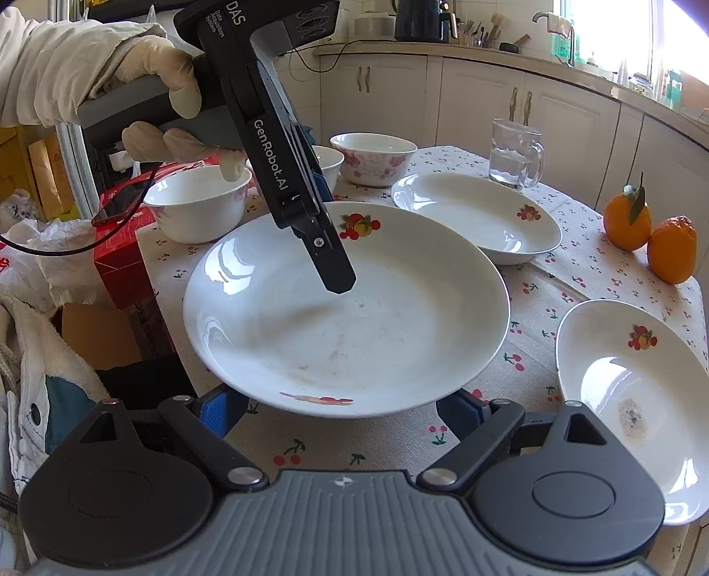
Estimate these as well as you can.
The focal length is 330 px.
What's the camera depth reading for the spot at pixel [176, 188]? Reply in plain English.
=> Relative to the camera, the spot at pixel [176, 188] sits at a depth of 12.4 inches.
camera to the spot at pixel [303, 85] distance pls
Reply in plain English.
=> From where the picture was taken, the spot at pixel [303, 85] is about 63.2 inches away.
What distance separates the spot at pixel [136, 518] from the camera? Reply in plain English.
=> The distance from the camera to the spot at pixel [136, 518] is 1.6 inches.
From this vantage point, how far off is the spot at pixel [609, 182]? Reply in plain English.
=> The spot at pixel [609, 182] sits 31.2 inches from the camera.
